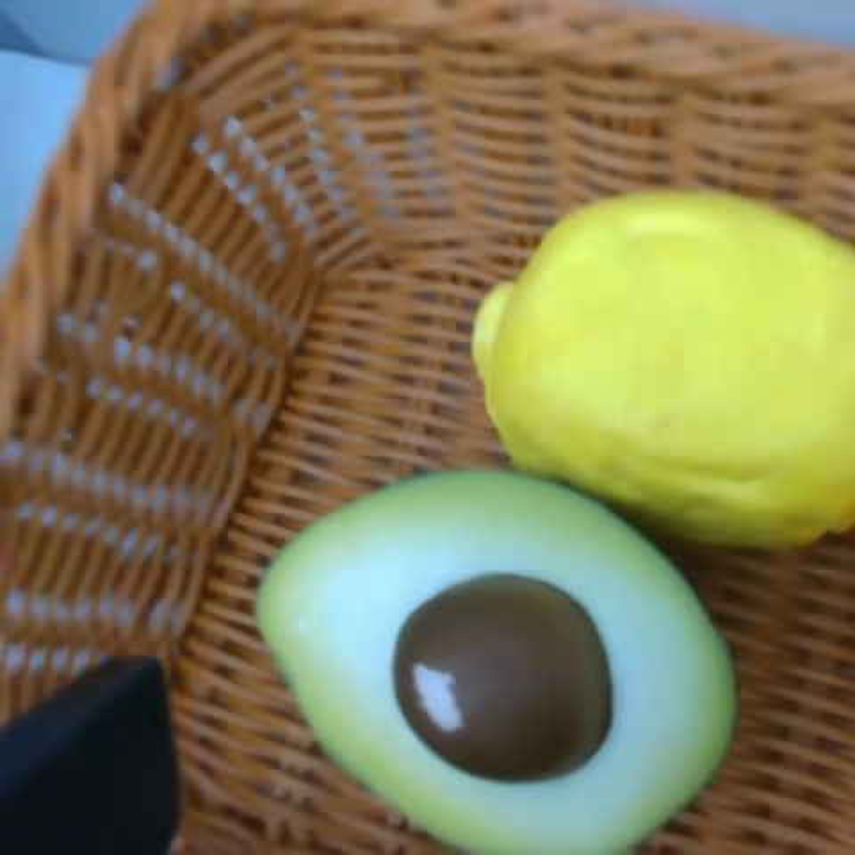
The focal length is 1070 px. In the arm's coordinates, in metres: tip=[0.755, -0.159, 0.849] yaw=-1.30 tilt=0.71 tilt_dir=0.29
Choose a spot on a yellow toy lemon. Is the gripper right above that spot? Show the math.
Yellow toy lemon: at (699, 360)
Where the gripper would land: (607, 734)
Gap right in the image ≈ 0.016 m
Gap up in the image ≈ 0.056 m
Image right, in the arm's axes = (cos(yaw), sin(yaw)) = (cos(-1.30), sin(-1.30)) = (0.267, -0.964)
Image up, in the arm's axes = (-sin(yaw), cos(yaw)) = (0.964, 0.267)
Move = gap right × image right + gap up × image up = 0.016 × (0.267, -0.964) + 0.056 × (0.964, 0.267) = (0.058, 0.000) m
Goal = tip + move = (0.755, -0.159) + (0.058, 0.000) = (0.813, -0.159) m
Length of the move = √(0.058² + 0.000²) = 0.058 m
Lined up (within 0.02 m)? 0.058 ≥ 0.02, so no
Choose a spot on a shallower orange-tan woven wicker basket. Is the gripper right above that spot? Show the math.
Shallower orange-tan woven wicker basket: at (294, 186)
Where the gripper would land: (607, 734)
Gap right in the image ≈ -0.064 m
Gap up in the image ≈ 0.114 m
Image right, in the arm's axes = (cos(yaw), sin(yaw)) = (cos(-1.30), sin(-1.30)) = (0.267, -0.964)
Image up, in the arm's axes = (-sin(yaw), cos(yaw)) = (0.964, 0.267)
Move = gap right × image right + gap up × image up = -0.064 × (0.267, -0.964) + 0.114 × (0.964, 0.267) = (0.093, 0.092) m
Goal = tip + move = (0.755, -0.159) + (0.093, 0.092) = (0.848, -0.067) m
Length of the move = √(0.093² + 0.092²) = 0.131 m
Lined up (within 0.02 m)? 0.131 ≥ 0.02, so no
